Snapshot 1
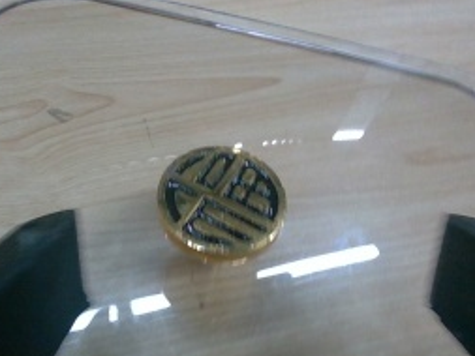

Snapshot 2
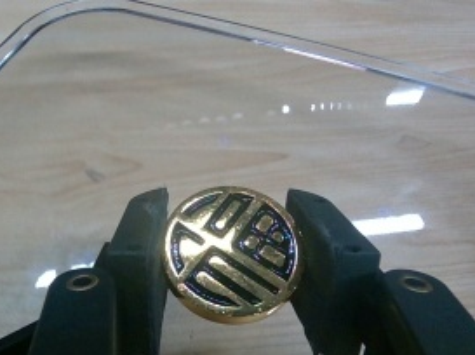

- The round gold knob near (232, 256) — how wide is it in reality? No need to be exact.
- About 31 mm
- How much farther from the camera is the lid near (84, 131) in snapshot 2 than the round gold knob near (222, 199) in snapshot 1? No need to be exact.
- 85 mm
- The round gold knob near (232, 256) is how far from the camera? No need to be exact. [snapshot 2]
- About 87 mm
